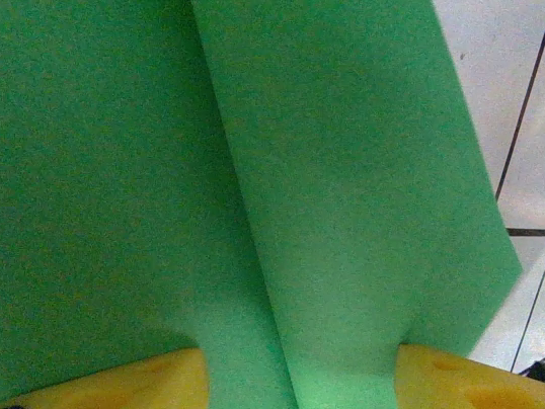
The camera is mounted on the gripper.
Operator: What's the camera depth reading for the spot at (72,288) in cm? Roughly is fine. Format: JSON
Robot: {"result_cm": 6}
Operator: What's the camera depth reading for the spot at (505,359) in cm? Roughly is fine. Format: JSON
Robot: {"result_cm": 21}
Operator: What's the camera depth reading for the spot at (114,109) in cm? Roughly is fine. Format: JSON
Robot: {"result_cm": 6}
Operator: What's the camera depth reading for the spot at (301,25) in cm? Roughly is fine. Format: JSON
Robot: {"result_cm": 7}
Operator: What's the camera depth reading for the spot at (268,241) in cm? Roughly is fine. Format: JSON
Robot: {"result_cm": 8}
